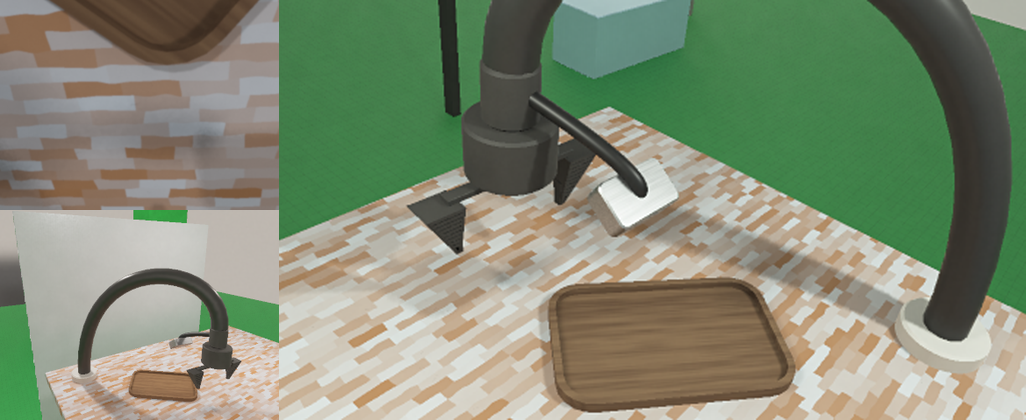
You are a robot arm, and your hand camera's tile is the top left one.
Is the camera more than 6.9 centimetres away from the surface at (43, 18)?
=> Yes.
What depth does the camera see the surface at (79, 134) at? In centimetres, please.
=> The depth is 20.1 centimetres.
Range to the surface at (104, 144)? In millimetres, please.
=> The surface at (104, 144) sits about 204 millimetres away.
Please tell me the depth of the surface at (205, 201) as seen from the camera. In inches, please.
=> Roughly 9.0 inches from the viewpoint.
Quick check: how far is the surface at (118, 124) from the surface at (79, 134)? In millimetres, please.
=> It comes to 28 millimetres.
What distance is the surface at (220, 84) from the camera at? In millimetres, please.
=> Estimated at 173 millimetres.
